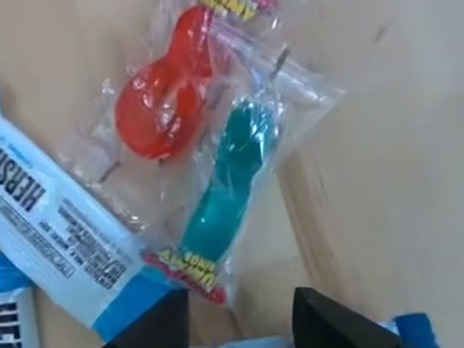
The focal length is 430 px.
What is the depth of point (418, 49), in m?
0.112
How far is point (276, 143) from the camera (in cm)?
11.8
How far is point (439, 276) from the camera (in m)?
0.115
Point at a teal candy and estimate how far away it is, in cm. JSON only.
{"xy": [249, 135], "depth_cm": 11.0}
